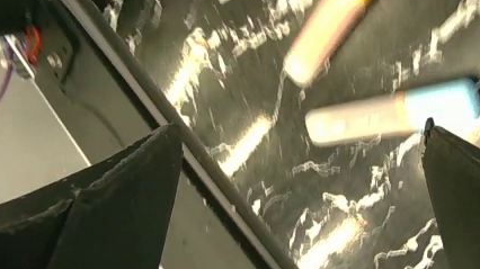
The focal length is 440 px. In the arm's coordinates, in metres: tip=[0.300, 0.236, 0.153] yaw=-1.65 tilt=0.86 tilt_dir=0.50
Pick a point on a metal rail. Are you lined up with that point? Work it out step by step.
Metal rail: pixel (109, 84)
Where the gripper would land if it went straight down: (429, 73)
Offset right in the image ≈ -0.329 m
Offset up in the image ≈ -0.040 m
Image right, in the arm's axes = (cos(yaw), sin(yaw)) = (cos(-1.65), sin(-1.65)) = (-0.079, -0.997)
Image up, in the arm's axes = (-sin(yaw), cos(yaw)) = (0.997, -0.079)
Move = offset right × image right + offset up × image up = -0.329 × (-0.079, -0.997) + (-0.040) × (0.997, -0.079) = (-0.014, 0.331) m
New position = tip + move = (0.300, 0.236) + (-0.014, 0.331) = (0.286, 0.567) m
Length of the move = √((-0.014)² + 0.331²) = 0.331 m
Lined up (within 0.02 m)? 0.331 ≥ 0.02, so no
